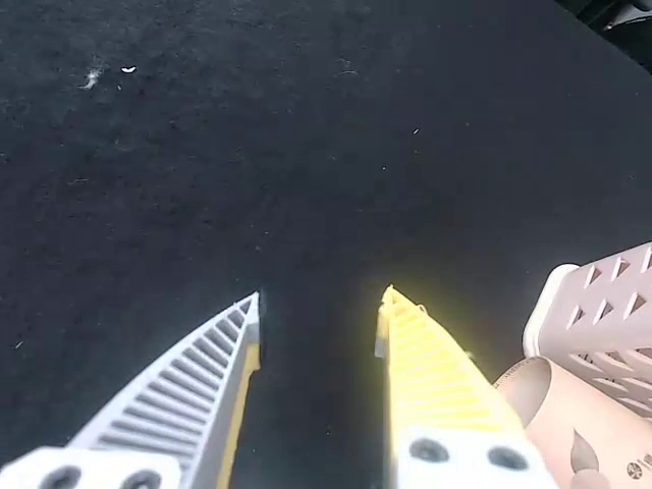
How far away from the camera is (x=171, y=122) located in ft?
0.727

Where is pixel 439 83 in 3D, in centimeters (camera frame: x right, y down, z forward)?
(7.5, -9.2, 27.6)

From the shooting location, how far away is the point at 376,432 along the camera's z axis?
0.672ft

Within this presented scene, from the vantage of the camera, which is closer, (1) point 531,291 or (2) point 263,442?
(2) point 263,442

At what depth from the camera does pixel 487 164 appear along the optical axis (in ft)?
0.875

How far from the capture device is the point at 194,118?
0.226 m

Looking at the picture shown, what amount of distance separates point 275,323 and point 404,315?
9.6cm

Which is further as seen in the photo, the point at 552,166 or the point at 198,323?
the point at 552,166

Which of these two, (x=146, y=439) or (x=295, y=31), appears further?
(x=295, y=31)

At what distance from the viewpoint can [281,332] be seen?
207 millimetres

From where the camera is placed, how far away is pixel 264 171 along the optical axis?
22.8 centimetres

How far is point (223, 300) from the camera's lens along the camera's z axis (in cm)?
20.5

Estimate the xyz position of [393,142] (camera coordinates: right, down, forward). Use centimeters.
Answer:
(4.4, -5.3, 25.4)

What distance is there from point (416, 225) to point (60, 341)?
0.171m

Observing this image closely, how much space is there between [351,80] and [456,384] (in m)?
0.202

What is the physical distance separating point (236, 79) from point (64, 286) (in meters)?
0.128

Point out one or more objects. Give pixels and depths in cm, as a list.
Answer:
- basket [602, 317]: 20.3 cm
- cup [571, 429]: 16.5 cm

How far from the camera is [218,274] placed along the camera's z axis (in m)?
0.207
